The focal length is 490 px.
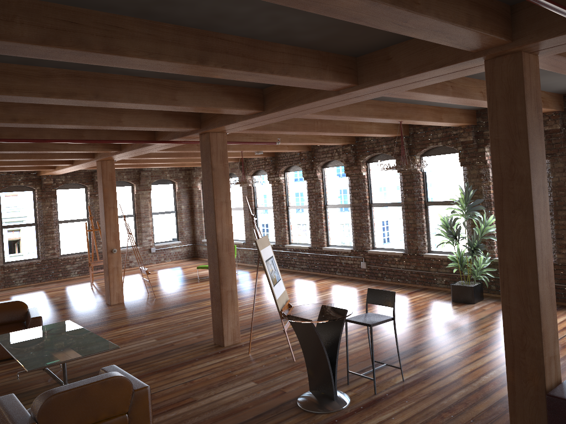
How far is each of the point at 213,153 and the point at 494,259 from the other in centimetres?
543

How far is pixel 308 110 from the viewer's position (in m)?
5.65

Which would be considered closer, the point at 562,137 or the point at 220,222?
the point at 220,222

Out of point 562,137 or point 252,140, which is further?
point 252,140

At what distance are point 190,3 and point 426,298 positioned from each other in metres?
7.51

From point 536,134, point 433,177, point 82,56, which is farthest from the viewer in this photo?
point 433,177

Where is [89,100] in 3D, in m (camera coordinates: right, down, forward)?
(-1.77, -0.82, 4.48)

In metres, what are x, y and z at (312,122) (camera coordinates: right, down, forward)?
(0.49, -1.13, 8.28)

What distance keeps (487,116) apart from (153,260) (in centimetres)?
1144

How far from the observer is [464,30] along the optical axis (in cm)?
315

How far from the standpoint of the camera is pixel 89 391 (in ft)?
12.9

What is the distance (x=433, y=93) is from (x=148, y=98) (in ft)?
10.1

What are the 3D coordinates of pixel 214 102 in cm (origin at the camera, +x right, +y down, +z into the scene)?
(-75, -94, 533)

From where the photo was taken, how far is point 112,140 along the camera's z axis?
692 cm

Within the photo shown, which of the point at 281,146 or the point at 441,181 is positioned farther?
the point at 281,146

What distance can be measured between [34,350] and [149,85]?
3.30m

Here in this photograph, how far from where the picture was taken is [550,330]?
12.1ft

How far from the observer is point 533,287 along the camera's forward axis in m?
3.63

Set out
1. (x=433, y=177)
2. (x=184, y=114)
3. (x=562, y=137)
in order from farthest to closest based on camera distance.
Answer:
(x=433, y=177)
(x=562, y=137)
(x=184, y=114)

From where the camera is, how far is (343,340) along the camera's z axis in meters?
6.90

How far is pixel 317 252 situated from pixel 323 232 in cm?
54

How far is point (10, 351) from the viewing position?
555cm

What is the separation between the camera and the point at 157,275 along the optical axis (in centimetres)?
1407
